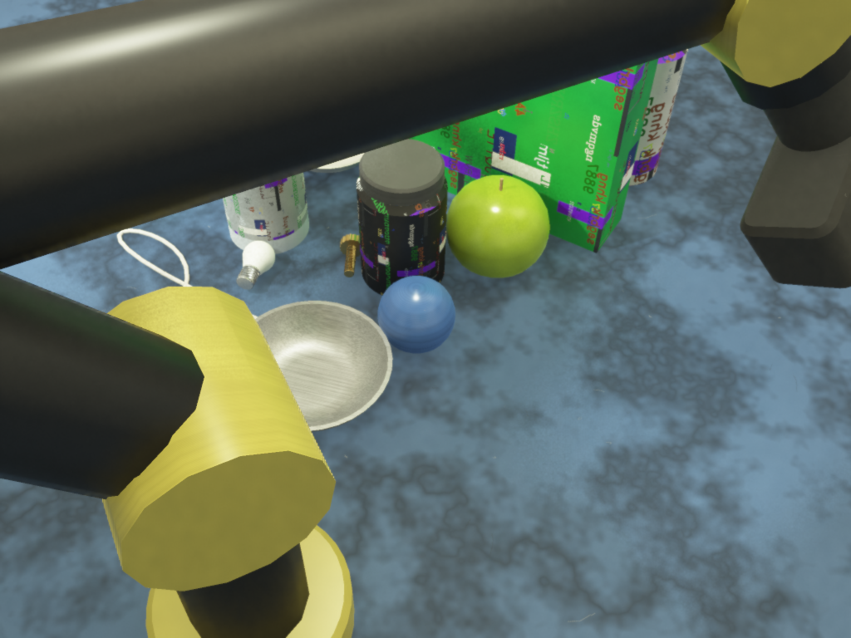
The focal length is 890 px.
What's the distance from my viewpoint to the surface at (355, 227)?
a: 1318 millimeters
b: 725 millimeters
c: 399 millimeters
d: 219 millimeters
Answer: b
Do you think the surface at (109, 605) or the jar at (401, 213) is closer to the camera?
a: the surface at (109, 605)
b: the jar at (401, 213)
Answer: a
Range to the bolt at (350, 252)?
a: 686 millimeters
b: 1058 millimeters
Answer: a
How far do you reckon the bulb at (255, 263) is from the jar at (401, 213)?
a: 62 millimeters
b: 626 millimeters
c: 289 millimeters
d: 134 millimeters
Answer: d
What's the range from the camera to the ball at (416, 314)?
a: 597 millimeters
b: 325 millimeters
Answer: a
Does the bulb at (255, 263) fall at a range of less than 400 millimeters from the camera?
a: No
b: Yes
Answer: a
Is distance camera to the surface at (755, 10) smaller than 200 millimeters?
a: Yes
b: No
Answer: b
